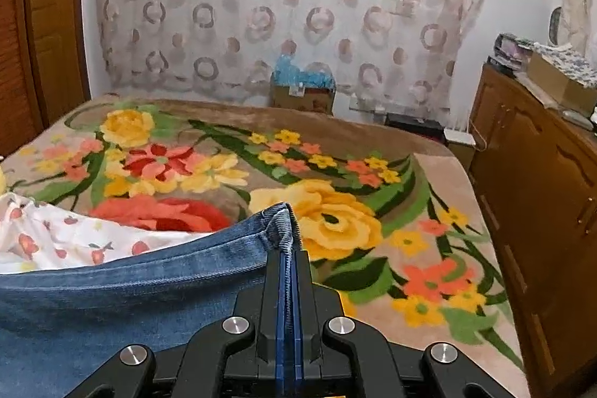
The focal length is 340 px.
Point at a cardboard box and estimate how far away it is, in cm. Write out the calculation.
Position in the image: (284, 98)
Endpoints: (271, 94), (333, 102)
Apparent span = sqrt((333 - 271)^2 + (102 - 94)^2) = 63 px
True span ≈ 29.9 cm
Distance from the camera = focal length * true span / apparent span = 340 * 29.9 / 63 = 161.4 cm
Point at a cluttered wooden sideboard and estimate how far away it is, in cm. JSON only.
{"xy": [554, 218], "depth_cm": 91.7}
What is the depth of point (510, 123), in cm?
126.5
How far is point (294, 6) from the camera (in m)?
1.529
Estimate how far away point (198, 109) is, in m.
1.193
